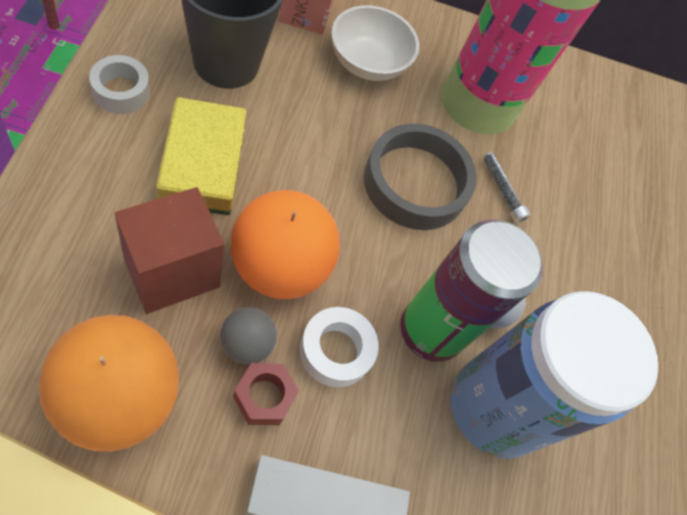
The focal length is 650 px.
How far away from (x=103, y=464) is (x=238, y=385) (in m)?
0.100

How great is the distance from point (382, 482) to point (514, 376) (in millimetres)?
129

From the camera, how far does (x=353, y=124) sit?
586mm

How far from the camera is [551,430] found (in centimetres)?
39.5

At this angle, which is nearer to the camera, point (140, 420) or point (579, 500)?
point (140, 420)

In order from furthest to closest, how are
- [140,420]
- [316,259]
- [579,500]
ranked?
[579,500] → [316,259] → [140,420]

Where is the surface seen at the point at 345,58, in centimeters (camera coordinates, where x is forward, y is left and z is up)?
(58.0, -0.1, 17.7)

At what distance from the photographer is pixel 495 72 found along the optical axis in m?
0.547

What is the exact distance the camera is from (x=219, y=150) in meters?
0.511

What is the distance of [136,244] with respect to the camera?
41.4cm

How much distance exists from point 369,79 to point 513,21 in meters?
0.140

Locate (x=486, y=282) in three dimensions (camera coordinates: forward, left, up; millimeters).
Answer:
(384, -83, -15)

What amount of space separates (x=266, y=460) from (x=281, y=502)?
28mm

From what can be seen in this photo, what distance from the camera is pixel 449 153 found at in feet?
1.890

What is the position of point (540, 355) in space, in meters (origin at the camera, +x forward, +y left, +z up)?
(0.367, -0.109, -0.054)

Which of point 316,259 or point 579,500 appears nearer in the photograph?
point 316,259

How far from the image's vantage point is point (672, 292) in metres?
0.576

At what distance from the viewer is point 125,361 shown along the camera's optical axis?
375 millimetres

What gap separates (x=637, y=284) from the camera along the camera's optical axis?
1.879 feet

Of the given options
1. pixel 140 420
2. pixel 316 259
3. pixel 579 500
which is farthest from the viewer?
pixel 579 500

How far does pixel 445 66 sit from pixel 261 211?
0.959ft

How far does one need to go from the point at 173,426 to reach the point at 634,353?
29.3 cm
